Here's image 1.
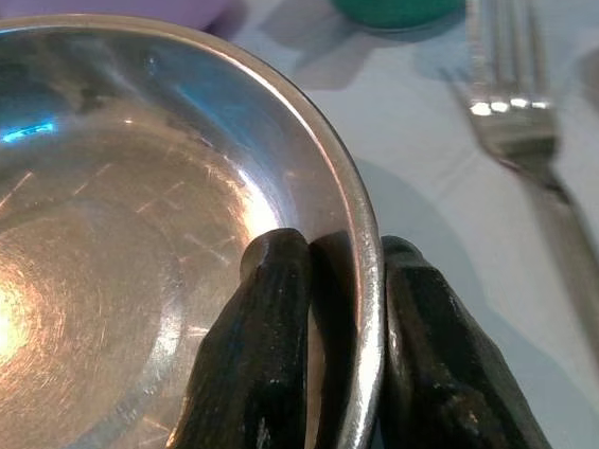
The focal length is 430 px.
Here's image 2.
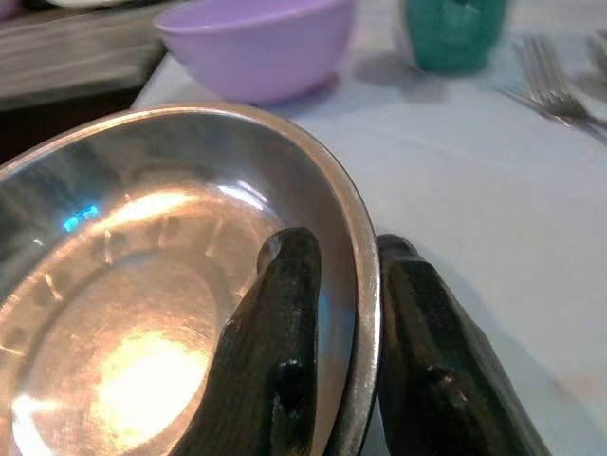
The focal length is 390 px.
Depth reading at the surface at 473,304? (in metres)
0.124m
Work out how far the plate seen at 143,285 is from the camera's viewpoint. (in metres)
0.143m
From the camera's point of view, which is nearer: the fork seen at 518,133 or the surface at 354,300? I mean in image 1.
the surface at 354,300
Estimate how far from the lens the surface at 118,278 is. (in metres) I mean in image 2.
0.148m
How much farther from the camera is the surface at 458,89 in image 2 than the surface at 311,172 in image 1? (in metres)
0.129m
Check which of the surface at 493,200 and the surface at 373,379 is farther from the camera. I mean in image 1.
the surface at 493,200
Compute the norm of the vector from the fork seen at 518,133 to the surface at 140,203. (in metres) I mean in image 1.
0.114m
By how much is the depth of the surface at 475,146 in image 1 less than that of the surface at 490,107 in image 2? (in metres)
0.081m
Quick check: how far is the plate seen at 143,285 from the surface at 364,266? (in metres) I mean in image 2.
0.098m
